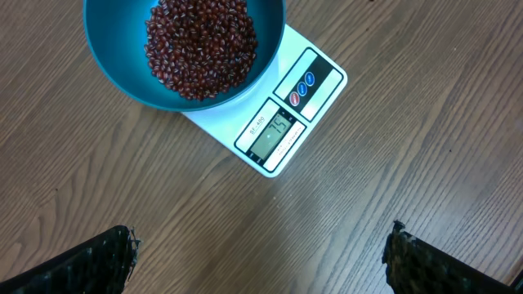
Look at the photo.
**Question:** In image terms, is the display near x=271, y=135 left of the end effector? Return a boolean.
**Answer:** False

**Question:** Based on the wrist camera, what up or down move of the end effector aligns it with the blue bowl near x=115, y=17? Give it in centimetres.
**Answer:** Up by 7 cm

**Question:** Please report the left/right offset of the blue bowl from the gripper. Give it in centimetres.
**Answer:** Left by 14 cm

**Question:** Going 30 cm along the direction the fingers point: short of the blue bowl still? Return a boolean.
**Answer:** False

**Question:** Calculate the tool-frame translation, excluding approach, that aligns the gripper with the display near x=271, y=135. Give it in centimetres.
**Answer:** Right by 1 cm, down by 5 cm

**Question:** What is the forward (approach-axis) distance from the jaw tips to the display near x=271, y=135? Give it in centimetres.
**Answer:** About 20 cm

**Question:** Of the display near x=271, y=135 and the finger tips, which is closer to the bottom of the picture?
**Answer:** The finger tips

